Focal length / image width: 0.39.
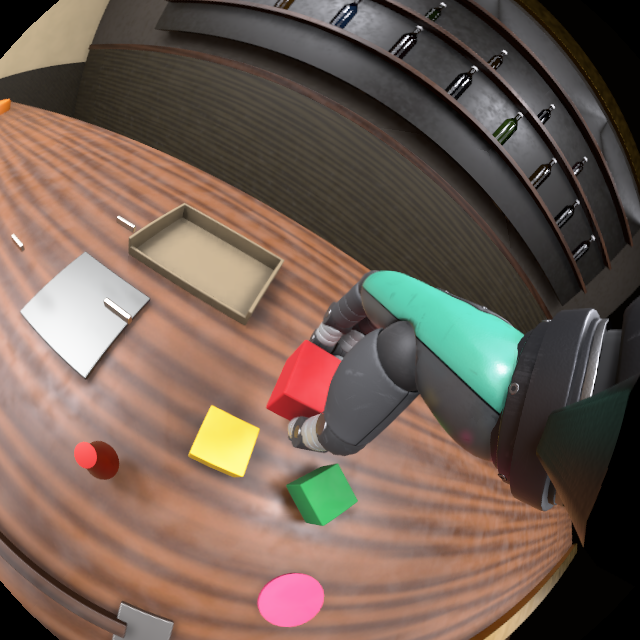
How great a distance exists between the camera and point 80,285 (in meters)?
0.22

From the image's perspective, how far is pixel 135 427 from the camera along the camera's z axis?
0.634ft

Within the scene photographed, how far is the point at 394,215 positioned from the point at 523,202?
3.110ft

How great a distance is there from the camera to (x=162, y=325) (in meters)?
0.28

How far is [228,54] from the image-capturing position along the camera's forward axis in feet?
3.01

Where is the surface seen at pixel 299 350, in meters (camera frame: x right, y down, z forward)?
(-0.017, 0.025, 0.202)

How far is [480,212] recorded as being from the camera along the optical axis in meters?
1.41

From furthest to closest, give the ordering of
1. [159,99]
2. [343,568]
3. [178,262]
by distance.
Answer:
1. [159,99]
2. [178,262]
3. [343,568]

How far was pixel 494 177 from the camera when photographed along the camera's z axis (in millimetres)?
1099

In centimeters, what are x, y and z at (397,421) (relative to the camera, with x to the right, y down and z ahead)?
(13.4, 17.6, 39.3)

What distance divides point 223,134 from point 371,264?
5.031ft

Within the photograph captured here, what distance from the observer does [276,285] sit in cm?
43.2

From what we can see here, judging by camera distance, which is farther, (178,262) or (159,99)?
(159,99)

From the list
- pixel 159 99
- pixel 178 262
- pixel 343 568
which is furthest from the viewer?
pixel 159 99

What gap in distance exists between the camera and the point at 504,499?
16.19 inches

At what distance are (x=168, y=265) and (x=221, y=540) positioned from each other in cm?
36.9

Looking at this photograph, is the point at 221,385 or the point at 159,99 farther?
the point at 159,99

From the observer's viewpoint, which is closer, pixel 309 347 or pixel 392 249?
pixel 309 347

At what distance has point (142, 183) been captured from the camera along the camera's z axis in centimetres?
39.3

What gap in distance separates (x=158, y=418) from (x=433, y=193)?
5.919 ft

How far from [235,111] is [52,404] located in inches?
75.50

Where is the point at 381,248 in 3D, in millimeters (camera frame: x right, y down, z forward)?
(465, -540, 1788)

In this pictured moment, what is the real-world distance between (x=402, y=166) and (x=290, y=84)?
924mm
